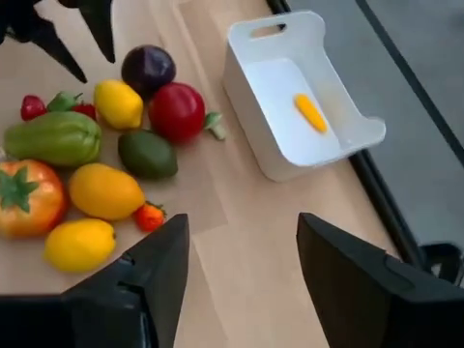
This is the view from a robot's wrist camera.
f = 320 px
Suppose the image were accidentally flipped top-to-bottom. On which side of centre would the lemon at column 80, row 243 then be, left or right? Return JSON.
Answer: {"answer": "left"}
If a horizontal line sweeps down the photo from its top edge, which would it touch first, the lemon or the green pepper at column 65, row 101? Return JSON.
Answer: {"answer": "the green pepper"}
